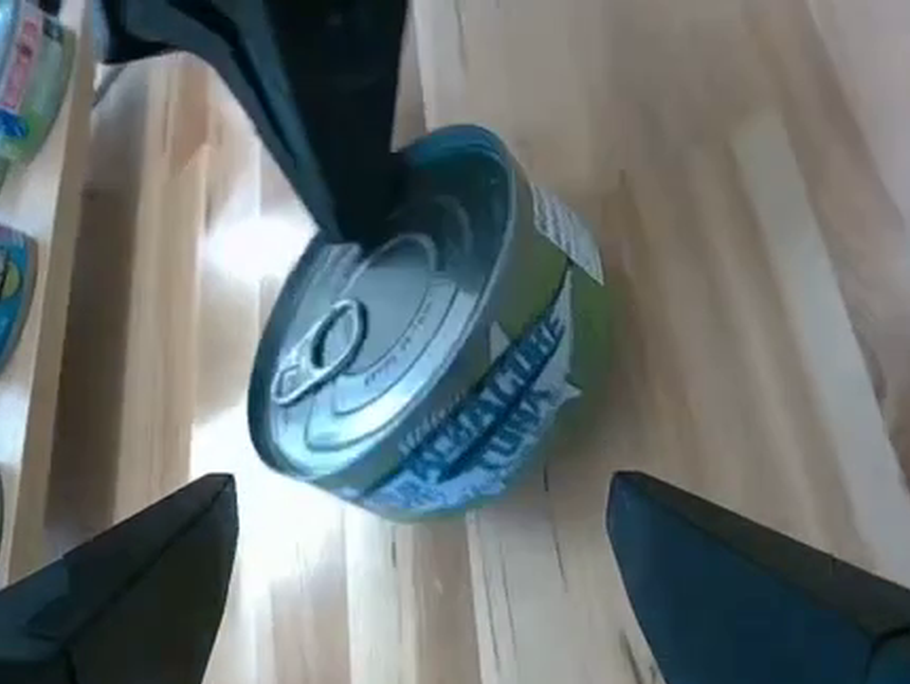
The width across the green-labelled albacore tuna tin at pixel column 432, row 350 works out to eight centimetres.
